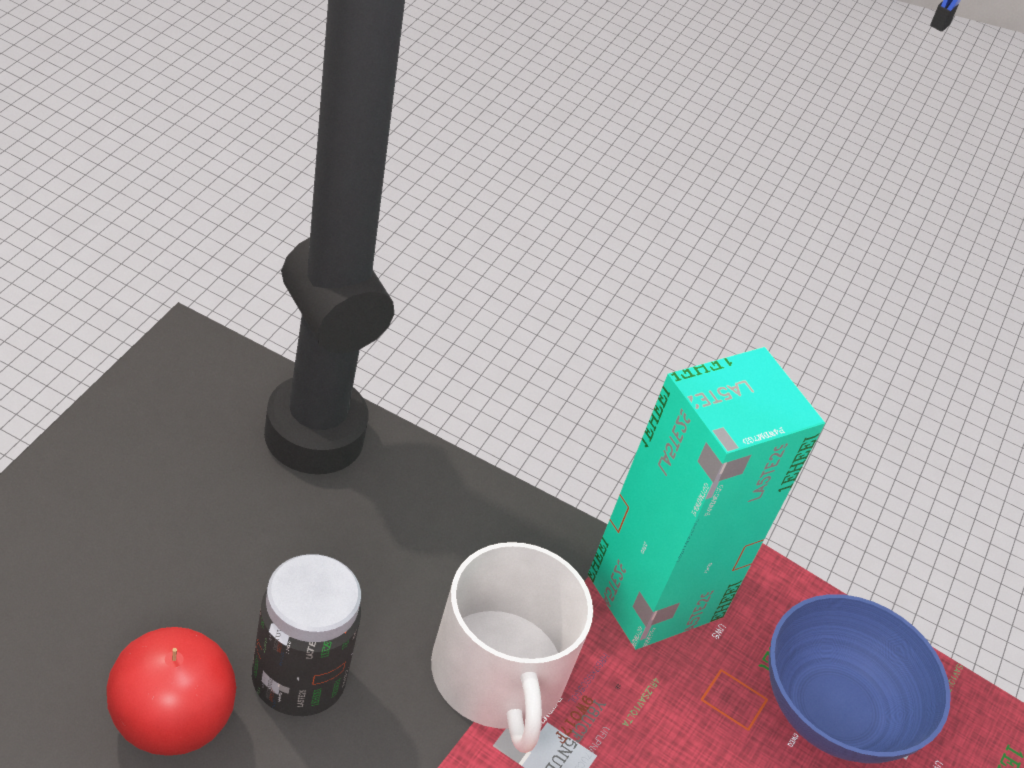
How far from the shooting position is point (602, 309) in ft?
7.63

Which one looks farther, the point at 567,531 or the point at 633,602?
the point at 567,531

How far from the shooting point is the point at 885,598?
2.05 meters

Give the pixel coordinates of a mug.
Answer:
(513,621)

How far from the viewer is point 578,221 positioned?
8.050 ft

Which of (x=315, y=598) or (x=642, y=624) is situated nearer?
(x=315, y=598)

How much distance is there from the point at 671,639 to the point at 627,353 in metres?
1.23

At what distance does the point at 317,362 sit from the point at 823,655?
402mm

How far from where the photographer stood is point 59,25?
99.55 inches

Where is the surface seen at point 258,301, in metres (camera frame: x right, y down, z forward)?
(-0.361, -0.117, 2.193)

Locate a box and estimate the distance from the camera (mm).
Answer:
(702,494), 930 mm

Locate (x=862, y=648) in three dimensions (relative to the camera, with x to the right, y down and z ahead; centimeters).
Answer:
(24.3, 18.3, 106.8)

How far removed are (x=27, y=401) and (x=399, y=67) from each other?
0.96 metres

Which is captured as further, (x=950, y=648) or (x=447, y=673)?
(x=950, y=648)

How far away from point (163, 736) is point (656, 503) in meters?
0.33

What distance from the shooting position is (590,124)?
263.4cm

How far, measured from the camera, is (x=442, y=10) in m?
2.78

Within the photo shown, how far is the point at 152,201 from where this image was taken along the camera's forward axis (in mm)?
2289

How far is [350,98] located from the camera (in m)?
0.87
